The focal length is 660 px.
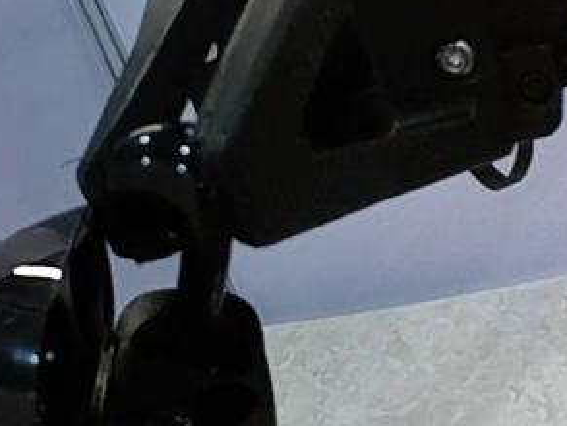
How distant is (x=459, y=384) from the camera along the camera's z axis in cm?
62.5

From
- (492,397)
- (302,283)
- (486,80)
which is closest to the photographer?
(486,80)

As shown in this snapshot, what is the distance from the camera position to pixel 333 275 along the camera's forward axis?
36.03 inches

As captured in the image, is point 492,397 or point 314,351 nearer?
point 492,397

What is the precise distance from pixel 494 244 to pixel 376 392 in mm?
257

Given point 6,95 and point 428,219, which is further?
point 428,219

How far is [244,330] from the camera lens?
0.087 m

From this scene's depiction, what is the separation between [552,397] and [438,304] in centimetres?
24.5

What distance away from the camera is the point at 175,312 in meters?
0.086

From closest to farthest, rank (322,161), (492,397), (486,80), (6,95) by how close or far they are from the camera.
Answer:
(322,161) < (486,80) < (492,397) < (6,95)

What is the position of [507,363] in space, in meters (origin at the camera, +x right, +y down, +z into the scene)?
(0.224, 0.150, 0.621)

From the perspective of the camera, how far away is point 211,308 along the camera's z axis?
8.5 cm

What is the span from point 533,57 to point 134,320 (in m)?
0.094

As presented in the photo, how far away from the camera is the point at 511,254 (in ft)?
2.624

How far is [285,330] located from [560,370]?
398 mm

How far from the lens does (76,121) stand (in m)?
0.822

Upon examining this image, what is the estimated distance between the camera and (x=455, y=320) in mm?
736

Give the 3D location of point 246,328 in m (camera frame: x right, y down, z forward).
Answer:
(-0.005, 0.015, 0.087)

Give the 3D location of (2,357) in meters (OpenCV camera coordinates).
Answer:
(-0.028, 0.015, 0.063)

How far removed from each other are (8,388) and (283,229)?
0.124ft

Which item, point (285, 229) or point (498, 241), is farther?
point (498, 241)

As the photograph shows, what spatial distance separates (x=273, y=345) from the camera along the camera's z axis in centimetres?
85.2
